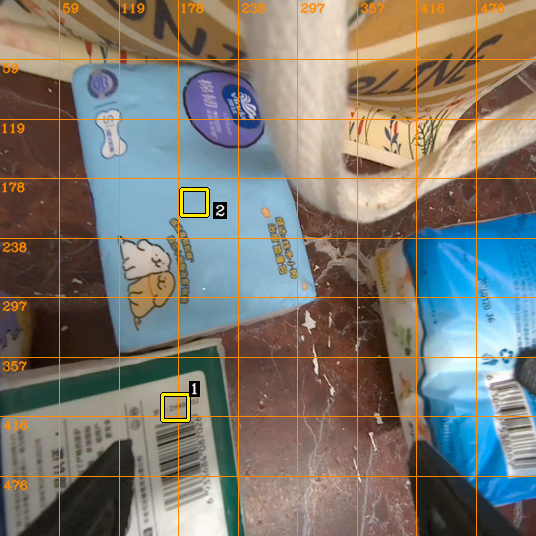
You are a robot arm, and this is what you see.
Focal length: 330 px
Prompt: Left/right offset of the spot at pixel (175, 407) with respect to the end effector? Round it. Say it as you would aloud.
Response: left four centimetres

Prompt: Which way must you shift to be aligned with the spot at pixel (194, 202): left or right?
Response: left

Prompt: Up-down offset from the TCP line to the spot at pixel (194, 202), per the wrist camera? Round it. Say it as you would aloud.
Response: up five centimetres

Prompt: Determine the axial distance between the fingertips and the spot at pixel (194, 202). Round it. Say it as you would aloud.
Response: nine centimetres

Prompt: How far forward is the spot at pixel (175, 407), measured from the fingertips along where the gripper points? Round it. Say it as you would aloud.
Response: four centimetres

